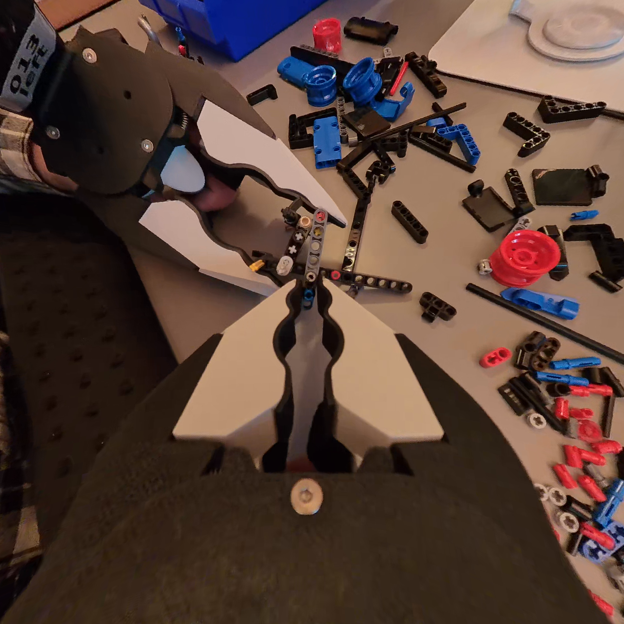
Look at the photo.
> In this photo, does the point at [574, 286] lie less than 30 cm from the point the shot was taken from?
yep
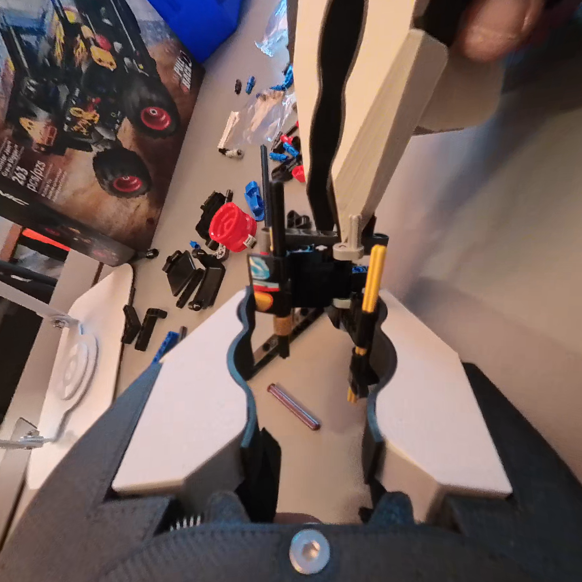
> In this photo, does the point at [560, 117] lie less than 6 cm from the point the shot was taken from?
nope
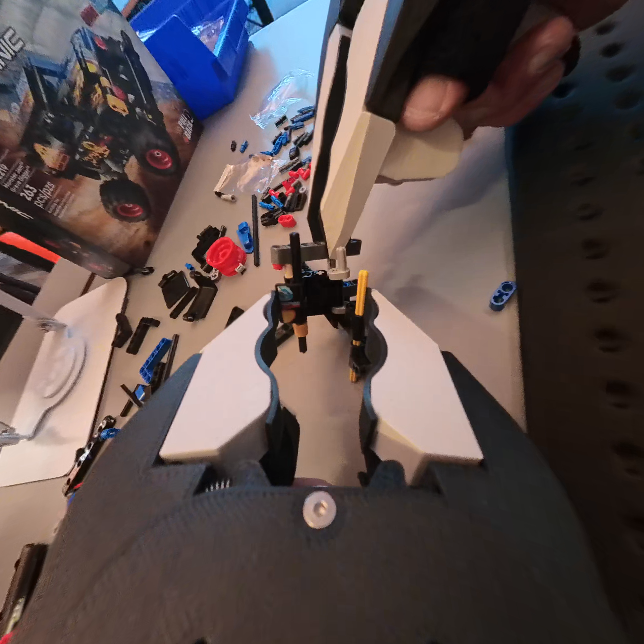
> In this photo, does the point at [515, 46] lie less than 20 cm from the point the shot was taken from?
yep
